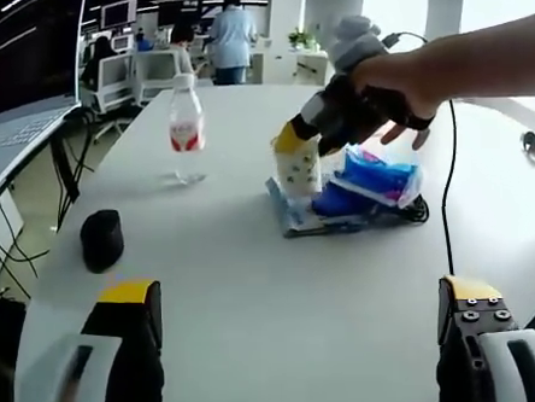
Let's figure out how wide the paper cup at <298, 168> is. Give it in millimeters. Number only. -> 55
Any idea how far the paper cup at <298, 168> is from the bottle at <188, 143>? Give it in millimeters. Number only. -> 169
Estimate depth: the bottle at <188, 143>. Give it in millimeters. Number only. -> 356
